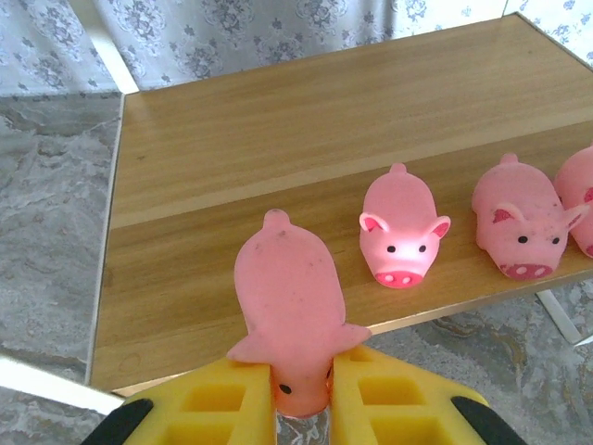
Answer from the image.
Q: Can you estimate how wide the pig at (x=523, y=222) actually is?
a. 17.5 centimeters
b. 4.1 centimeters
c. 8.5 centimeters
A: b.
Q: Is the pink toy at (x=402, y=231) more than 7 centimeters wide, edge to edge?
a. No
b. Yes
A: a.
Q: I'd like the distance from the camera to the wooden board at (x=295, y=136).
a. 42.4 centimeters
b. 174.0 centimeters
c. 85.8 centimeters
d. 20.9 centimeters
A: d.
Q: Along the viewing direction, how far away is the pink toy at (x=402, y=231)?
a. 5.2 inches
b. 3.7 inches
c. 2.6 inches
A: a.
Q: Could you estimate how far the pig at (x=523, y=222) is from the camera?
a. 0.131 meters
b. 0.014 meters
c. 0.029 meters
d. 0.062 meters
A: a.
